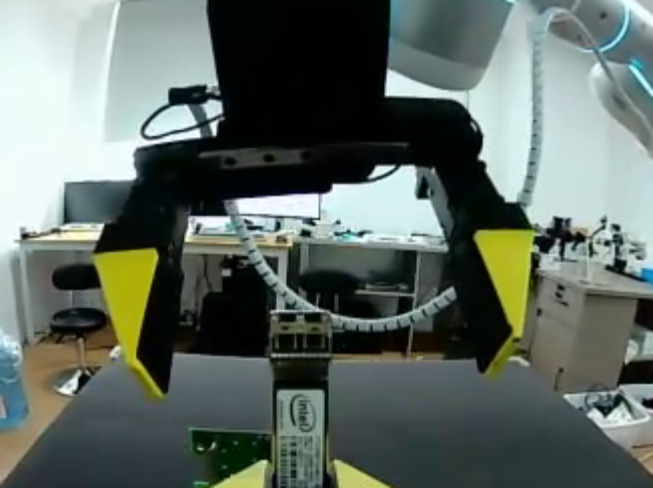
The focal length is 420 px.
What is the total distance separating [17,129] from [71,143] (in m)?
0.66

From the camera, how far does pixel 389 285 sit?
2.76 meters

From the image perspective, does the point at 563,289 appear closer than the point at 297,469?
No

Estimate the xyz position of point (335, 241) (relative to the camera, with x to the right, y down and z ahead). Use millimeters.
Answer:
(53, -18, 2497)

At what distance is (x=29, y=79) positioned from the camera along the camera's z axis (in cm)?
216.6

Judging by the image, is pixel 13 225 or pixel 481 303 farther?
pixel 13 225

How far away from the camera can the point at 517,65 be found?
2.88 m

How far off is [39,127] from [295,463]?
10.316 ft

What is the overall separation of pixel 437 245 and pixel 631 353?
1.37 m

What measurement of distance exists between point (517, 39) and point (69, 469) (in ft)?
11.90

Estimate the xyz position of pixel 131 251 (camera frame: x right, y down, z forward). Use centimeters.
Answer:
(-5.3, 0.1, 10.7)

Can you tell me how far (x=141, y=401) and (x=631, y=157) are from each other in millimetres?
3498

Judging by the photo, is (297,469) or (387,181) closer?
(297,469)

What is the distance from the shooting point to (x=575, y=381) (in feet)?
5.48

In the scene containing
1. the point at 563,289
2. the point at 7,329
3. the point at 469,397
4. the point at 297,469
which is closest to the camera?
the point at 297,469

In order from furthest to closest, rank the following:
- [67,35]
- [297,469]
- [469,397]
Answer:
[67,35] > [469,397] > [297,469]

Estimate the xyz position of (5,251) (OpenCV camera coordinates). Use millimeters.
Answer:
(-1994, -36, 2081)

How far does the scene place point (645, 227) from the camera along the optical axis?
2.45 meters

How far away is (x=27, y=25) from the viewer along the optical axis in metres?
2.00

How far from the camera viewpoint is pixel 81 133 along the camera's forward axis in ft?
9.13

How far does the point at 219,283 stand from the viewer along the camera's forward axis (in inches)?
112.18

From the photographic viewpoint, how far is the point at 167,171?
14.8 cm

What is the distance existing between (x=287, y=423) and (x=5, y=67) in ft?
9.52
